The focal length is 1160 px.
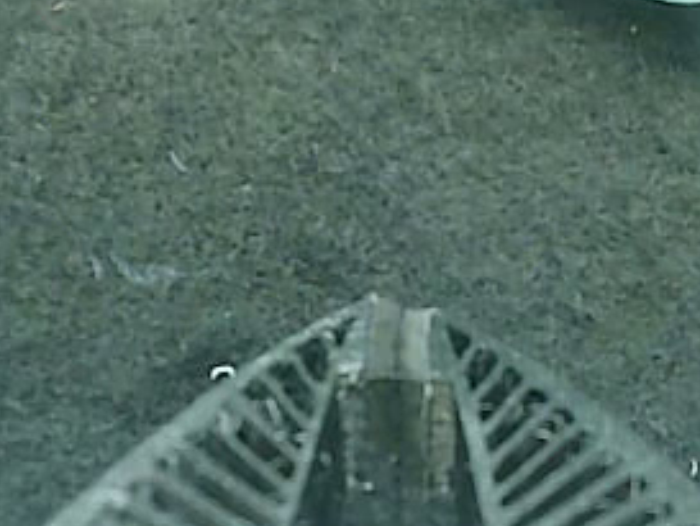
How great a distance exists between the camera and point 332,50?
0.520 ft

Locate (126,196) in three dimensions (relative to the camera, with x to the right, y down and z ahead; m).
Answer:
(-0.030, -0.009, 0.161)

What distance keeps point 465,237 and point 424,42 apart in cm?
2.7

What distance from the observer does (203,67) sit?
16.1cm

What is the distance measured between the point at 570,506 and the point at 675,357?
54 mm

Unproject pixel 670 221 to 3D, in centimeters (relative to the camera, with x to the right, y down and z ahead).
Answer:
(4.2, -0.5, 15.0)

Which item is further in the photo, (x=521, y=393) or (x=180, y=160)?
(x=180, y=160)

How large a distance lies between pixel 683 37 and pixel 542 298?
0.131 ft

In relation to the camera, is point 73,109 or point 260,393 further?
point 73,109

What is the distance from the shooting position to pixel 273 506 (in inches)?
4.13

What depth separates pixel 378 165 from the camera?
0.16 m

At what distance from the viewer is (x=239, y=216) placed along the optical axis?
159mm

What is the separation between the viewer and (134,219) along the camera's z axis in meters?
0.16

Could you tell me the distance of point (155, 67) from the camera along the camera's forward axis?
0.16 meters

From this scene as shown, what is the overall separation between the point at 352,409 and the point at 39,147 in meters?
0.07

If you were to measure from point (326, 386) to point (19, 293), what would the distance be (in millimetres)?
59

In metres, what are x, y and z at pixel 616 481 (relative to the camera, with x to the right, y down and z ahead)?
(0.024, 0.019, 0.104)

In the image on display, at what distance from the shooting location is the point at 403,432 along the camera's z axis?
0.13 metres

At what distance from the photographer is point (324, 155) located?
0.16 meters

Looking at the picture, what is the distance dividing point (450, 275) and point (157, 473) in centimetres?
5.9

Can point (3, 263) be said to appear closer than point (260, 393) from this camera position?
No
